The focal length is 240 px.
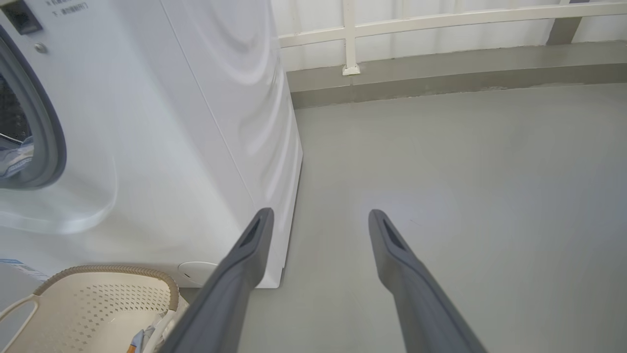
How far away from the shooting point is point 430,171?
61.6 centimetres

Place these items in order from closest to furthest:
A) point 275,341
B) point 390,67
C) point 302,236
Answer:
point 275,341, point 302,236, point 390,67

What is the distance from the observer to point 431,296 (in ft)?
0.213

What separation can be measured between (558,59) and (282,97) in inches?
40.41

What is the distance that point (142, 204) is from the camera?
28.3cm

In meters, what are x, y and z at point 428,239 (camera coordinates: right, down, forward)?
(0.229, 0.130, 0.477)

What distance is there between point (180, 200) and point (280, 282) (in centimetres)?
27.2

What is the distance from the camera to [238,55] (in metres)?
0.318

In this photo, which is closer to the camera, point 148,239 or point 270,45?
point 148,239

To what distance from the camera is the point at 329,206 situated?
0.583 metres

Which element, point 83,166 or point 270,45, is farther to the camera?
point 270,45

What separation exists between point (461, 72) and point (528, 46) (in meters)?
0.401

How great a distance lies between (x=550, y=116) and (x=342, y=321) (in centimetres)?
83.8

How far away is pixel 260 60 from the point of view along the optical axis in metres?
0.401

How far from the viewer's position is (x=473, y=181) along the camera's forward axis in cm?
56.7

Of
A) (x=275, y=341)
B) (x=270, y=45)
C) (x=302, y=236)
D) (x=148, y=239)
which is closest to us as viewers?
(x=148, y=239)

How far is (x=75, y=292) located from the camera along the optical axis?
1.321 ft

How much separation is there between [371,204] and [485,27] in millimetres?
948

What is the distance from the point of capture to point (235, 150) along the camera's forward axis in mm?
295

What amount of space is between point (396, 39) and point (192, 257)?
1078 millimetres

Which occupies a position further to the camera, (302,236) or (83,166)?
(302,236)

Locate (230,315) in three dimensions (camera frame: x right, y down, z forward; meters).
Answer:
(-0.022, 0.038, 0.064)

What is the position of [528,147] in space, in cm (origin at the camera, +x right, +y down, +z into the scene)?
(56.6, -6.8, 61.7)
